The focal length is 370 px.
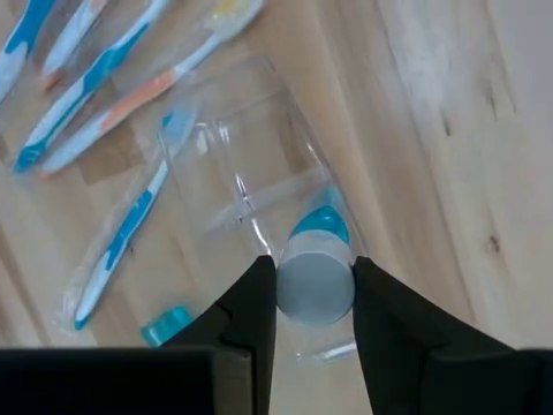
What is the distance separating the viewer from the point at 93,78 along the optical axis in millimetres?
224

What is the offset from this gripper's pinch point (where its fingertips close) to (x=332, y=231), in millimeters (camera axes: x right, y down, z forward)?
(6, -12, 5)

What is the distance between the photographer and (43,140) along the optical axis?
0.783 ft

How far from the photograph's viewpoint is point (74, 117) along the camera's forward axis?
0.24 metres

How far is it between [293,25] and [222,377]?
209 mm

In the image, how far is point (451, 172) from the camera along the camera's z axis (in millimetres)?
217

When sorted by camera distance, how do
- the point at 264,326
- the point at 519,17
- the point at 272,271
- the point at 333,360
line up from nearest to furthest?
the point at 264,326 < the point at 272,271 < the point at 519,17 < the point at 333,360

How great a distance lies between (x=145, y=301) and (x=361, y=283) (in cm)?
20.8

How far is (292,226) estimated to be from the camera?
0.23 metres

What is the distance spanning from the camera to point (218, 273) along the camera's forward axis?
9.73 inches

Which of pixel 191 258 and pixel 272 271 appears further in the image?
pixel 191 258

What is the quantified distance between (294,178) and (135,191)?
10.4cm

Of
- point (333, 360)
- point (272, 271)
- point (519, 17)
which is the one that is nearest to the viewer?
point (272, 271)

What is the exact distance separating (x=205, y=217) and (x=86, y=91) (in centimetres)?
10.5

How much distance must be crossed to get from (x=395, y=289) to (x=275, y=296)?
2.9cm

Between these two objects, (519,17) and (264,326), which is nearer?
(264,326)

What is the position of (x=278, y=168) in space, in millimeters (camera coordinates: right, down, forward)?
(1, -24, 229)

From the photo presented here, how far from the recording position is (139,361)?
1.37 inches

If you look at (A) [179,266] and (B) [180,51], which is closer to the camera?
(B) [180,51]

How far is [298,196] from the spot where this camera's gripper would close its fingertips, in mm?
124

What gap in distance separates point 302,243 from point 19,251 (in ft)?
0.82

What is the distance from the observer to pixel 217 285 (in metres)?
0.25

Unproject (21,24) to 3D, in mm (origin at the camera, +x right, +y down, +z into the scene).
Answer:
(-151, -108, 219)

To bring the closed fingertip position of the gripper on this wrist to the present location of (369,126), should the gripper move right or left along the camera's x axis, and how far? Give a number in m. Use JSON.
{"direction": "right", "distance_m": 0.043}

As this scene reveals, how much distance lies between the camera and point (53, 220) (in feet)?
0.84

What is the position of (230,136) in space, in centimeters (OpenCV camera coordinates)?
(-2.8, -4.3, 22.9)

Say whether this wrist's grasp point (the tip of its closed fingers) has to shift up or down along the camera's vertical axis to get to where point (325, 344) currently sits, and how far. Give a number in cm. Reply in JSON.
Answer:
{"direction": "down", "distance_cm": 7.2}
